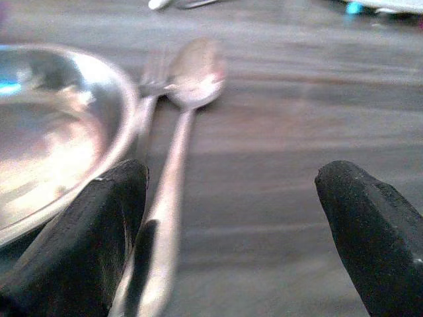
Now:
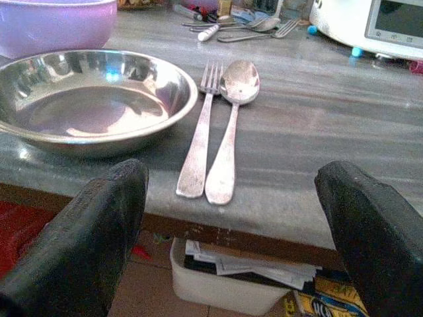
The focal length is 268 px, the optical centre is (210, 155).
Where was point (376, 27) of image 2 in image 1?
out of view
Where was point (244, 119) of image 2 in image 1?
[202, 132]
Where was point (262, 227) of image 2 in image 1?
out of view
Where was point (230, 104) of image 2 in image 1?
[181, 110]
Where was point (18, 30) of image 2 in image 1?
out of view
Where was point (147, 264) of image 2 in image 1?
hidden
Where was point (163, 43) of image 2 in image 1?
[102, 18]
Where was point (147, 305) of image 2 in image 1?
hidden
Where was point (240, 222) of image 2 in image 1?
out of view
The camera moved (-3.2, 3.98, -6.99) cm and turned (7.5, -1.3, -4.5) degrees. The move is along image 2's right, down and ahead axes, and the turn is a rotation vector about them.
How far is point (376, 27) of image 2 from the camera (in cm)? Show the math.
Match in image 1: out of view, so can't triangulate
Estimated depth ≈ 44.5 cm
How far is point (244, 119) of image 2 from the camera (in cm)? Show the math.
Match in image 1: (202, 132)
Lens distortion: small
Without the rotation = (202, 132) rotated by (-7.5, 1.3, 4.5) degrees = (209, 167)
Disparity in y = 167 - 119 = 48 px
Pixels from centre = 167 - 155 = 12 px
Depth = (focal length * move down - pixels from centre * move ahead) / disparity = (268 * 3.98 - 12 * (-6.99)) / 48 = (1066.64 - (-83.88)) / 48 = 1150.52 / 48 = 24.0 cm
